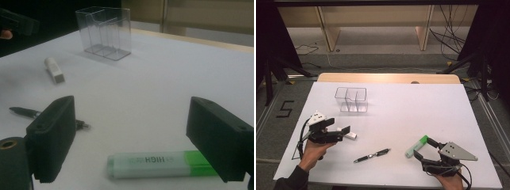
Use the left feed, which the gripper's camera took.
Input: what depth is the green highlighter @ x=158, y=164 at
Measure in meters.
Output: 0.173
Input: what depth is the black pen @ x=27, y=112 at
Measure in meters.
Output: 0.258
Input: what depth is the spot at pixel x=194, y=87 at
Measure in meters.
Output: 0.302
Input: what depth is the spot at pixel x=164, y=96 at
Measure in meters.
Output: 0.286
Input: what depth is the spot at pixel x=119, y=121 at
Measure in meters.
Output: 0.244
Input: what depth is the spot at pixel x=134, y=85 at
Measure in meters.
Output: 0.318
